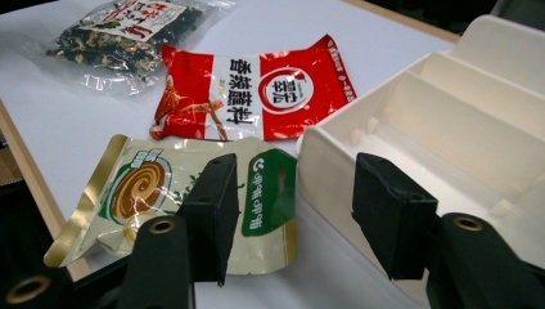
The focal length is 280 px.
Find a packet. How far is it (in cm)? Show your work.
Pixel: (264, 94)
Opposite edges: (164, 96), (350, 84)
Size in pixels = √((350 − 164)² + (96 − 84)²) = 186 px
Physical size ≈ 19.8 cm
Distance from the camera = focal length × physical size / size in pixels = 280 × 19.8 / 186 = 29.8 cm
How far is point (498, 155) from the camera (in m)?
0.223
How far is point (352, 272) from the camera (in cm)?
19.9
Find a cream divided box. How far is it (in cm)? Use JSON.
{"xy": [451, 119], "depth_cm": 23.4}
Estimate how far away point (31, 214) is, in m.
0.276
